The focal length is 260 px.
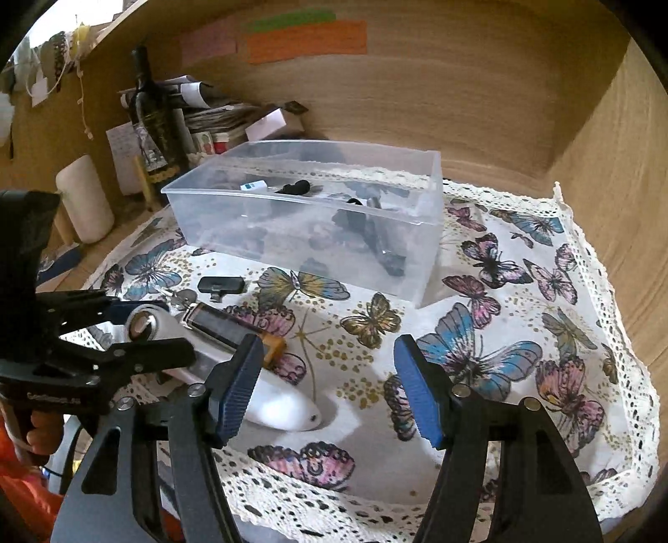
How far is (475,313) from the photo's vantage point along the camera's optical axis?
17.9 centimetres

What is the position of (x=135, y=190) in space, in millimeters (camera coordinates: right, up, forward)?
(-394, 179, 399)

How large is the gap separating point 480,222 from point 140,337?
1.137 feet

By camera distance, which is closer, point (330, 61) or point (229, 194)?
point (229, 194)

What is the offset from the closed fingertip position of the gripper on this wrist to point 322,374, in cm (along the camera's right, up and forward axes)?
(-0.4, -2.4, 2.5)

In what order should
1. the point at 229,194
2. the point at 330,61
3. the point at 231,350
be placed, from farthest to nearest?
the point at 330,61
the point at 229,194
the point at 231,350

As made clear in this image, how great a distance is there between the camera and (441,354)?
0.517 ft

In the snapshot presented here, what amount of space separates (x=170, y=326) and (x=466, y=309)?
0.21 meters

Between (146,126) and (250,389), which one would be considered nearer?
(250,389)

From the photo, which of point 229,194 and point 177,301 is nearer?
point 229,194

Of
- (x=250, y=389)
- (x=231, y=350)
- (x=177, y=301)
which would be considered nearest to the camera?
(x=250, y=389)

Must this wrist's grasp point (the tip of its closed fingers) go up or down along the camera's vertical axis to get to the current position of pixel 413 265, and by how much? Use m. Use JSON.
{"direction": "up", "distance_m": 0.045}

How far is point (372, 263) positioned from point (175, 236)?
24.4cm

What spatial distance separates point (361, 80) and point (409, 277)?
0.34m

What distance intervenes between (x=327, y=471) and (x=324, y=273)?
0.487 feet

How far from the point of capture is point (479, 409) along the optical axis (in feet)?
0.20

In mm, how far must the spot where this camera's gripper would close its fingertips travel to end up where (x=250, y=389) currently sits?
48

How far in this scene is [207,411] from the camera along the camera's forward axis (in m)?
0.07

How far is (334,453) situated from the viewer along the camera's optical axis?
11.7cm

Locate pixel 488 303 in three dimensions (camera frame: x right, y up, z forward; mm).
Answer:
(133, -21, 184)

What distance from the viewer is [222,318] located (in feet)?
0.57

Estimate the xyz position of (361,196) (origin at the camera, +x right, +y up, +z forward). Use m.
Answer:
(0.044, 0.104, 0.320)

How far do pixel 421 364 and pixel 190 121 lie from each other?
44.3cm

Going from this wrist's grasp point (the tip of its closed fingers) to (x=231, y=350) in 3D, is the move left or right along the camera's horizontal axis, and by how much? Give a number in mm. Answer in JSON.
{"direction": "left", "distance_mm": 65}

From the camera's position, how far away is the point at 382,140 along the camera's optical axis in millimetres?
379

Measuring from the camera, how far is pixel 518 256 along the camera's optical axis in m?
0.22

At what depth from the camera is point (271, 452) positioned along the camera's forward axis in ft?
0.38
